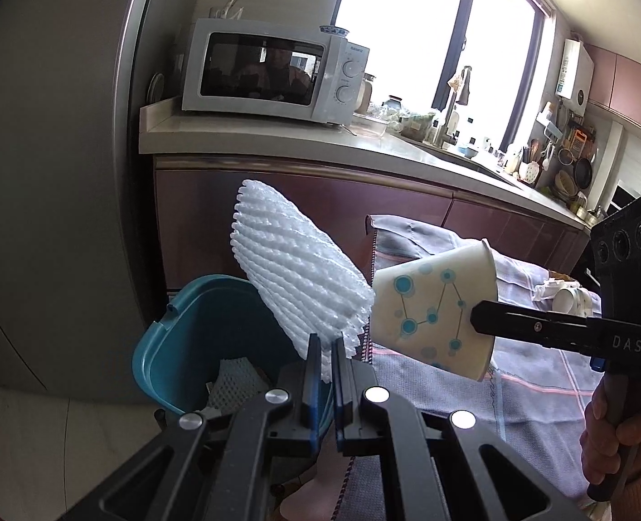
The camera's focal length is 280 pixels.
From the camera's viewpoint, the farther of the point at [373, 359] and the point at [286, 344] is the point at [286, 344].
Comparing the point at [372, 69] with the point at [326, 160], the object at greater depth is the point at [372, 69].
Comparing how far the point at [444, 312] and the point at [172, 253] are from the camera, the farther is the point at [172, 253].
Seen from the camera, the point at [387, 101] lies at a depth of 1065 millimeters.
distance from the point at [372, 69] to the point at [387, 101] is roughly 181 millimeters
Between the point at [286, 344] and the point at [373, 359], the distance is 177 millimeters.
